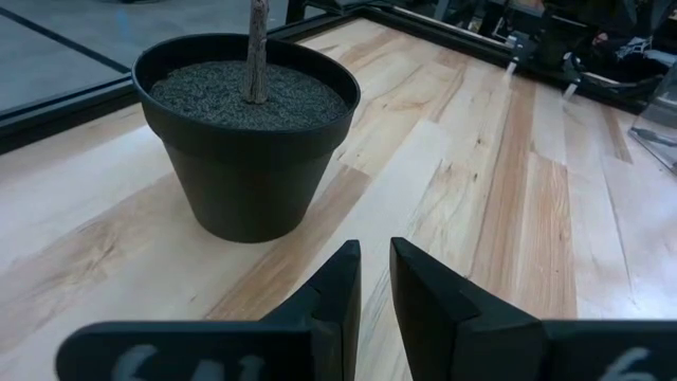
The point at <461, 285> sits 7.2 centimeters from the camera.
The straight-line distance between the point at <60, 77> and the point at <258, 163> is 247.0 centimeters.
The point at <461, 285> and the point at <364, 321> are 14.6 centimeters apart.
